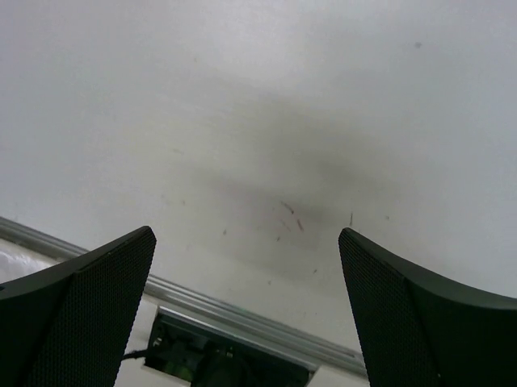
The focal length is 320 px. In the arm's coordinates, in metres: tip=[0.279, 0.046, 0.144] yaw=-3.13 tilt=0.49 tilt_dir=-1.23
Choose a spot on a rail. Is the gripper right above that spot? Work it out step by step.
Rail: pixel (242, 312)
Going straight down, the gripper lands at: (279, 152)
Offset right in the picture ≈ -0.037 m
Offset up in the picture ≈ -0.195 m
Picture right, in the arm's axes = (cos(yaw), sin(yaw)) = (cos(-3.13), sin(-3.13)) = (-1.000, -0.012)
Picture up, in the arm's axes = (-sin(yaw), cos(yaw)) = (0.012, -1.000)
Move = offset right · picture right + offset up · picture up = -0.037 · (-1.000, -0.012) + (-0.195) · (0.012, -1.000) = (0.035, 0.195) m
Target = tip + move = (0.279, 0.046) + (0.035, 0.195) = (0.314, 0.241) m
Distance to move = √(0.035² + 0.195²) = 0.198 m
Lined up (within 0.02 m)? 0.198 ≥ 0.02, so no
